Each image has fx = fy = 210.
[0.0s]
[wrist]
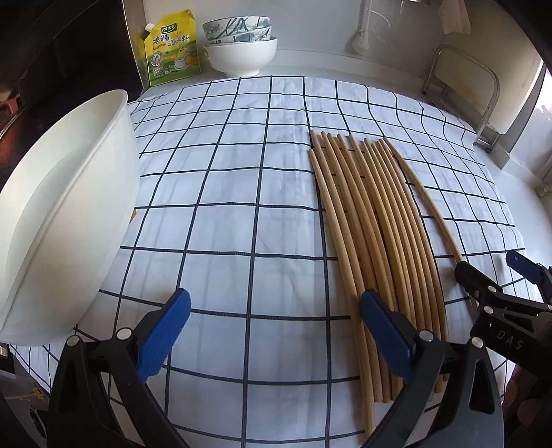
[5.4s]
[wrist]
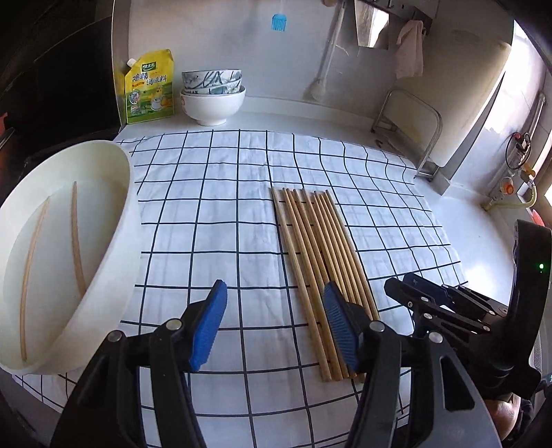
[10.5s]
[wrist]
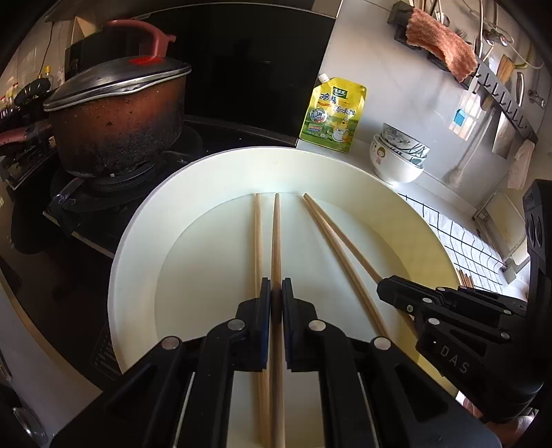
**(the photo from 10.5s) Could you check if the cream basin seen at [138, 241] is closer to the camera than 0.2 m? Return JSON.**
{"answer": true}

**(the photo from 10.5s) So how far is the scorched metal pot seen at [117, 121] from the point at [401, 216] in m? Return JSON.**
{"answer_m": 0.315}

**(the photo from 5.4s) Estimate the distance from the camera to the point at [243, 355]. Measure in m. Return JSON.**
{"answer_m": 0.153}

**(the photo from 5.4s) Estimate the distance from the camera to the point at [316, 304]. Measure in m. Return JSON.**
{"answer_m": 0.191}

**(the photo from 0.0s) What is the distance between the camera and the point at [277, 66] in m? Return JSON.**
{"answer_m": 0.351}

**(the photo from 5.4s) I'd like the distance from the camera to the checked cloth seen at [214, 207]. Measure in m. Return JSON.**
{"answer_m": 0.247}

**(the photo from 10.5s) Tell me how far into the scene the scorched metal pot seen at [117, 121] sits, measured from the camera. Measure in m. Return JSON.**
{"answer_m": 0.130}

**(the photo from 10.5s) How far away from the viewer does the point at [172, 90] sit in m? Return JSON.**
{"answer_m": 0.162}

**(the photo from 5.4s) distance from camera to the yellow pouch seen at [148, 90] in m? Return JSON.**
{"answer_m": 0.340}

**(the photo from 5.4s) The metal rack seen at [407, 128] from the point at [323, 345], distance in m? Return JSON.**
{"answer_m": 0.503}

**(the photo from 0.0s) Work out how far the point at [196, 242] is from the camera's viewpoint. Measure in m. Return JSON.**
{"answer_m": 0.138}

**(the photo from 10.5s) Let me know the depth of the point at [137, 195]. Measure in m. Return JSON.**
{"answer_m": 0.200}

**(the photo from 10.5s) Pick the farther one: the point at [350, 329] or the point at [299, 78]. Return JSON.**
{"answer": "point at [299, 78]"}

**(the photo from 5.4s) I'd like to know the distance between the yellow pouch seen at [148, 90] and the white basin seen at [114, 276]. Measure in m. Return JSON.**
{"answer_m": 0.460}

